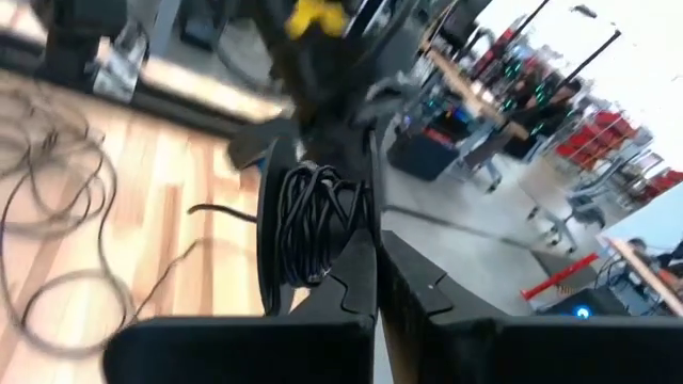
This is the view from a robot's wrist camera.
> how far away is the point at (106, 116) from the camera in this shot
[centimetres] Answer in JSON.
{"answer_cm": 50.3}
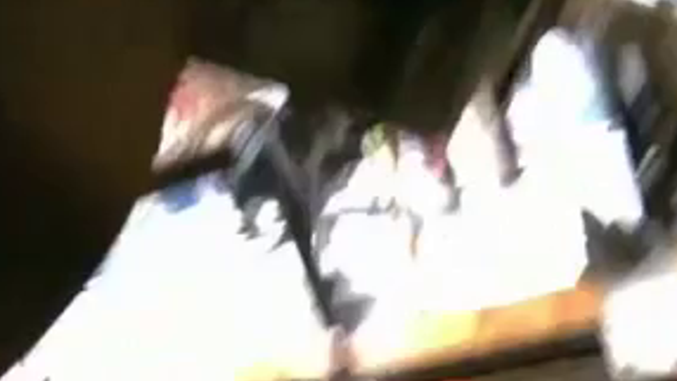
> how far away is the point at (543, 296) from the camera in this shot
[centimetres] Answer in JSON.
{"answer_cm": 62.8}
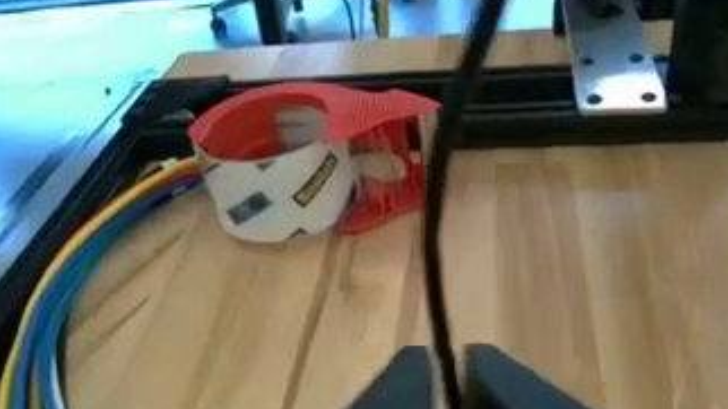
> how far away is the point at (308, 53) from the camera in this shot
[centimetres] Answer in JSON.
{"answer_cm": 61.2}
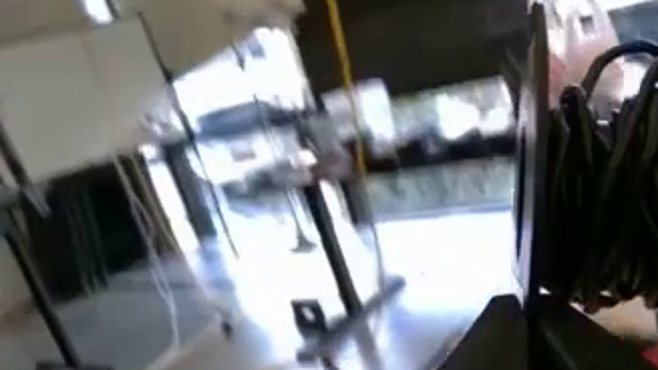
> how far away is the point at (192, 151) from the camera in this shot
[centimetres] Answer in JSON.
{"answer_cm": 455.9}
